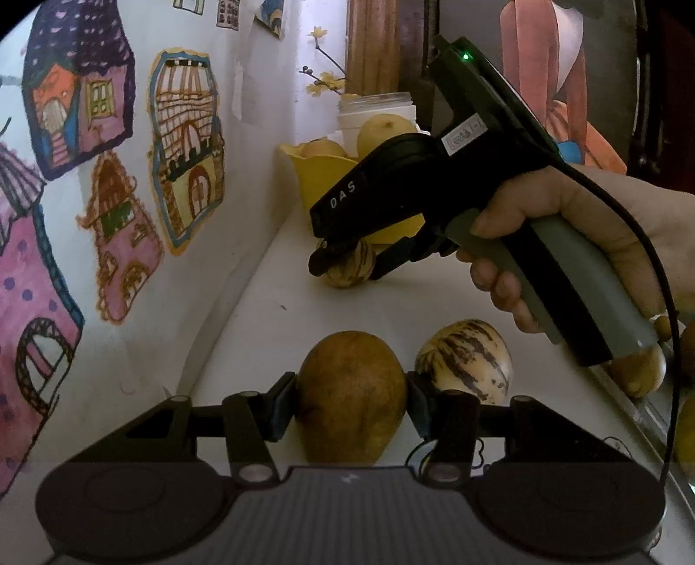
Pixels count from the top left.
[request] The point at (537, 348) or the brown pear near (353, 391): which one is farther away from the camera?
[reply] point at (537, 348)
[request] Is the point at (259, 280) at a shallower depth than the point at (114, 242)?
[reply] No
[request] how far away is the point at (447, 134) from the point at (558, 407)
Measure in meters. Leave out the unit.
[reply] 0.176
[request] Determine whether the point at (107, 106) is located at a distance greater than 0.03 metres from the camera.
[reply] Yes
[request] How much more remote from the camera is the point at (234, 58) than the point at (447, 134)? Measure in meters. Leave out the unit.
[reply] 0.029
[request] Does the point at (558, 407) fall at a range of less than 0.1 metres from the camera?
[reply] No
[request] If I drew a straight line from the point at (234, 58) to the brown pear near (353, 391), how long would it be? Measure in meters. Leave out the unit.
[reply] 0.226
